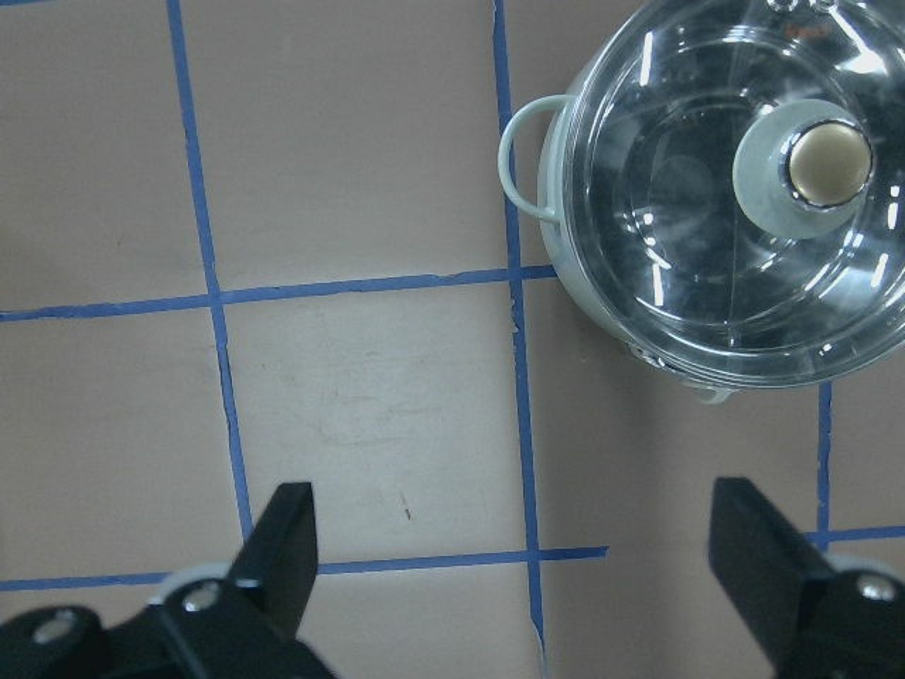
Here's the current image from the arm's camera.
[request] Operator check: the lid near x=799, y=253 left or right of TCP?
[reply] right
[request] How far does the hand have to reach forward to get level with the lid near x=799, y=253?
[reply] 311 mm
[request] Need the vertical delta between the gripper's pointing axis and the lid near x=799, y=253 in gripper coordinates.
[reply] 34 mm up
